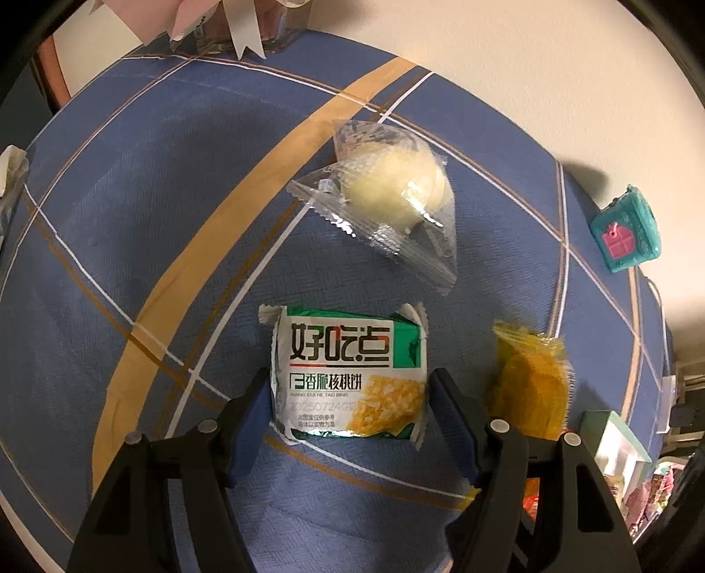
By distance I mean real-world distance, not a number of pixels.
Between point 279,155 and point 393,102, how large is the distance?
12.2 cm

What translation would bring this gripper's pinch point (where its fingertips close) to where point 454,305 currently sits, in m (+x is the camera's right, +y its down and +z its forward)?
(0.060, -0.033, 0.019)

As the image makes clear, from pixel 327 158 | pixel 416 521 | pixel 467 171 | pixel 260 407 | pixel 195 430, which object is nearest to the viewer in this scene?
pixel 195 430

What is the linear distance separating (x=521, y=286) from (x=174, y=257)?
222mm

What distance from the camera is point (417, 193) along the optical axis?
119mm

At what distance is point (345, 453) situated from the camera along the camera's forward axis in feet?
0.39

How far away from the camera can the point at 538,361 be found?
0.12 m

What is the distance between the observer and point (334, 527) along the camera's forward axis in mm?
107

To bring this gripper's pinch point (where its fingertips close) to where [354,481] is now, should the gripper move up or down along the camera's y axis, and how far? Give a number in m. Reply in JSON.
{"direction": "down", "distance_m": 0.057}

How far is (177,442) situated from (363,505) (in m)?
0.10

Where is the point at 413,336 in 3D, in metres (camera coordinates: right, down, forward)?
(0.026, 0.014, 0.110)

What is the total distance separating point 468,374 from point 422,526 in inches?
3.88

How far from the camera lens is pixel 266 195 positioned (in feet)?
0.47

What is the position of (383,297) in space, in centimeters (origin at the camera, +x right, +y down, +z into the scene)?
(1.7, -0.3, 14.2)

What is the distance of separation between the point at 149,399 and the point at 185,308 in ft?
0.17

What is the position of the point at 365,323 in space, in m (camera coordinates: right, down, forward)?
(0.006, 0.008, 0.108)

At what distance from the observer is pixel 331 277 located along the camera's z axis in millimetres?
139

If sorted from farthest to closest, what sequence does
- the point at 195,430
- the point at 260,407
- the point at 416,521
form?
1. the point at 416,521
2. the point at 260,407
3. the point at 195,430

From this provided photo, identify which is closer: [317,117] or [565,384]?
[565,384]

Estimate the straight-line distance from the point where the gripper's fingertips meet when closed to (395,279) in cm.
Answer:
5.5

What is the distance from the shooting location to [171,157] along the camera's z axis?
0.444 ft

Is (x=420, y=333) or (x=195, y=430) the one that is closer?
(x=195, y=430)

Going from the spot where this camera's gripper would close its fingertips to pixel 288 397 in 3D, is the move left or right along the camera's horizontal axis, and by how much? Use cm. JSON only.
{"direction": "left", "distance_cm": 2.4}

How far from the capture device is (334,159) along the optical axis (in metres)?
0.16

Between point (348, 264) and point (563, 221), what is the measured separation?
0.23m

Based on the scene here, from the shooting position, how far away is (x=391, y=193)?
0.12 meters

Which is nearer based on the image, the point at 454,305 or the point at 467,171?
the point at 454,305
